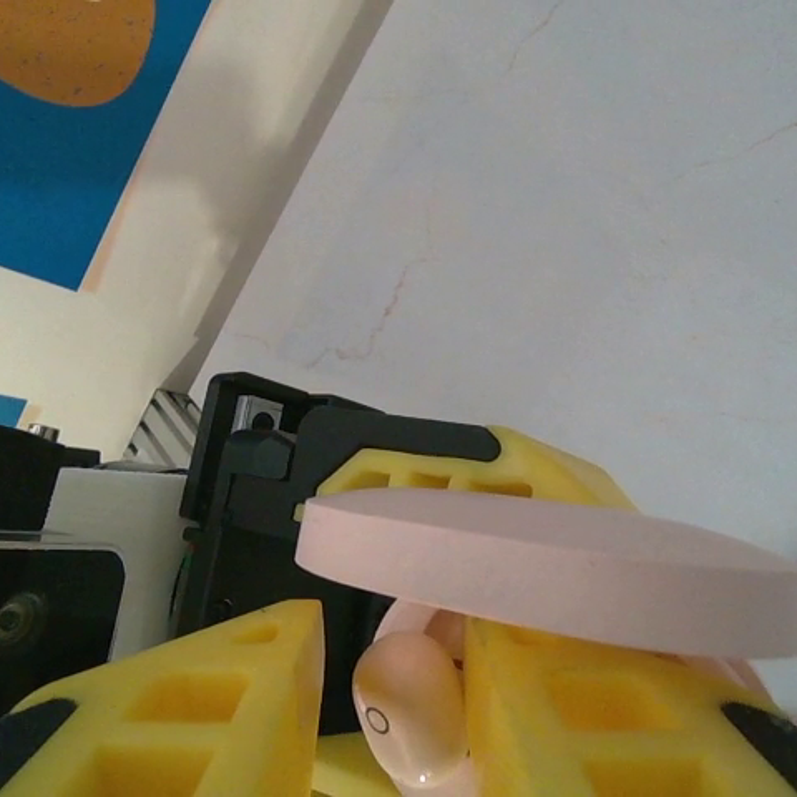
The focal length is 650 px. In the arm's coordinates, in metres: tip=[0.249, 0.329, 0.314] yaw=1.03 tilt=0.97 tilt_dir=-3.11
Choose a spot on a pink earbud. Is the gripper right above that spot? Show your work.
Pink earbud: pixel (414, 711)
Spot straight below the gripper: (437, 629)
Gap right in the image ≈ -0.003 m
Gap up in the image ≈ -0.012 m
Image right, in the arm's axes = (cos(yaw), sin(yaw)) = (cos(1.03), sin(1.03)) = (0.515, 0.857)
Image up, in the arm's axes = (-sin(yaw), cos(yaw)) = (-0.857, 0.515)
Move = gap right * image right + gap up * image up = -0.003 * (0.515, 0.857) + (-0.012) * (-0.857, 0.515) = (0.009, -0.009) m
Goal = tip + move = (0.249, 0.329) + (0.009, -0.009) = (0.258, 0.320) m
Length of the move = sqrt(0.009^2 + (-0.009)^2) = 0.013 m
Lined up (within 0.02 m)? 0.013 < 0.02, so yes
